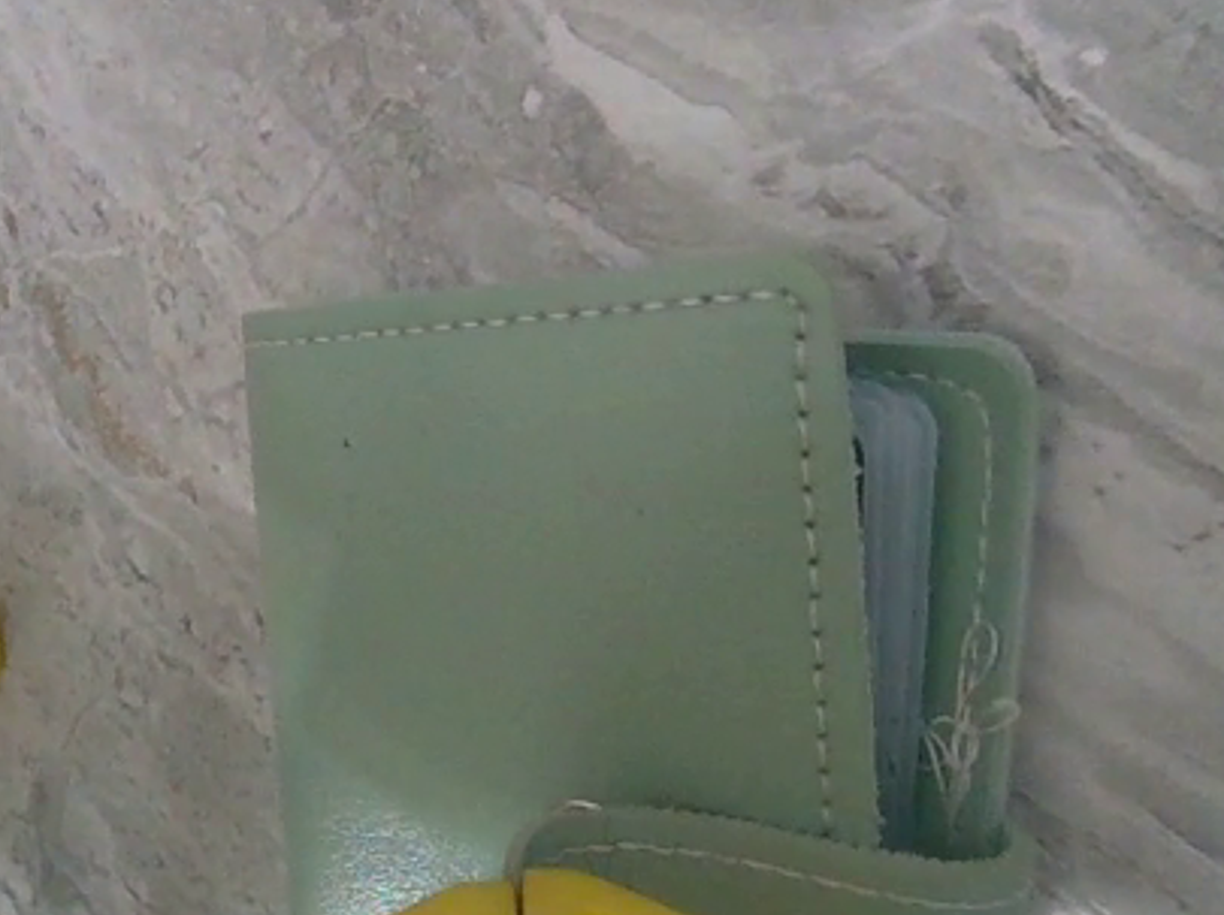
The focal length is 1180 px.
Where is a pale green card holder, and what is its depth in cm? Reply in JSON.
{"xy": [557, 517], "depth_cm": 10.4}
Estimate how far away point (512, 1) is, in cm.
12.3
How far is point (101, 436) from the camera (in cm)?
16.7
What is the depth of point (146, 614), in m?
0.167
